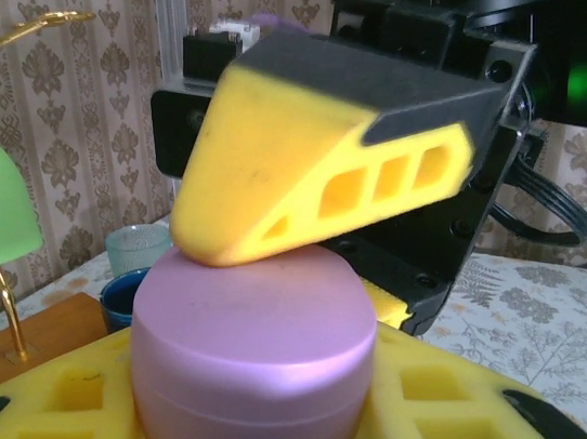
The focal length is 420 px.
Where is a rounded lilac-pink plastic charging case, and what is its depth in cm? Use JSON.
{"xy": [253, 353], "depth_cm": 5.5}
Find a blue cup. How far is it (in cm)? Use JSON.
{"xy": [116, 298], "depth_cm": 42.6}
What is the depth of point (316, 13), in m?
0.691
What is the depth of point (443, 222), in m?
0.127
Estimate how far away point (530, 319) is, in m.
0.479
